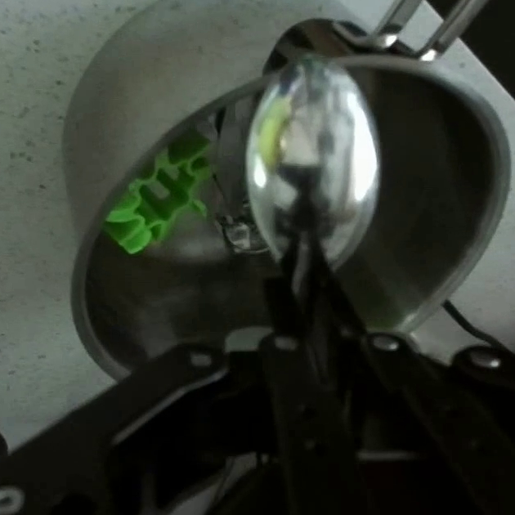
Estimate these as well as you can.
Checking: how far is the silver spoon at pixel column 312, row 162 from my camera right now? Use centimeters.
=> Estimated at 15.2 centimeters.
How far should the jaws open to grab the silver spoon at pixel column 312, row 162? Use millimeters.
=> 34 millimeters
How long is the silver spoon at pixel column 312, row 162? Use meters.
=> Approximately 0.048 meters.
